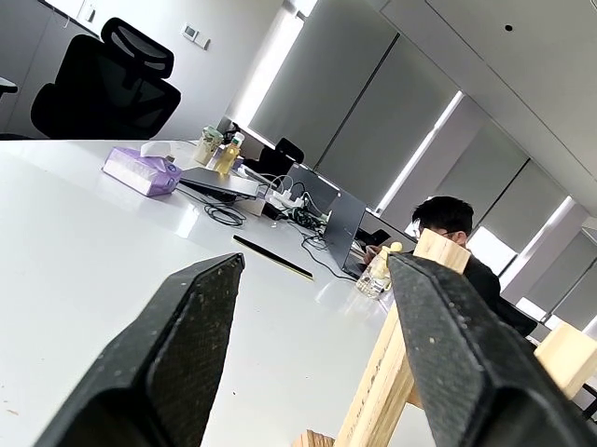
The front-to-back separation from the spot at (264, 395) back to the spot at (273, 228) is 24.7 inches.
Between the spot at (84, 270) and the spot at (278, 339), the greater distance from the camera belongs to the spot at (278, 339).
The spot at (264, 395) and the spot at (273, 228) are 26.1 inches apart.
